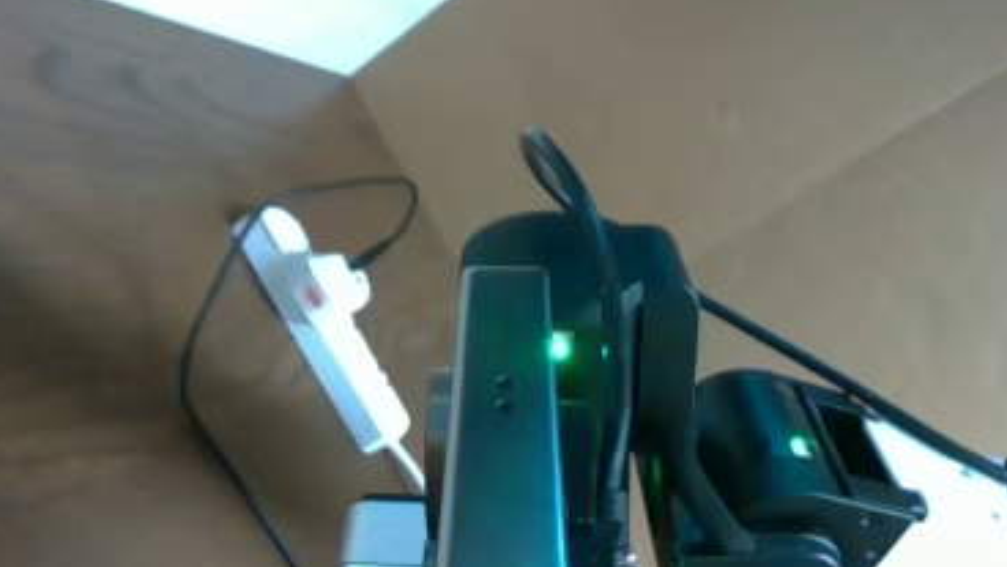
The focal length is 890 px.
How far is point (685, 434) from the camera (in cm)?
27.4
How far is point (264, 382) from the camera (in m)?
0.627
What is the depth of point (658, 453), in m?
0.278
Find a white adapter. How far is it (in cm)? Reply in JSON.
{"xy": [318, 291], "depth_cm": 66.5}
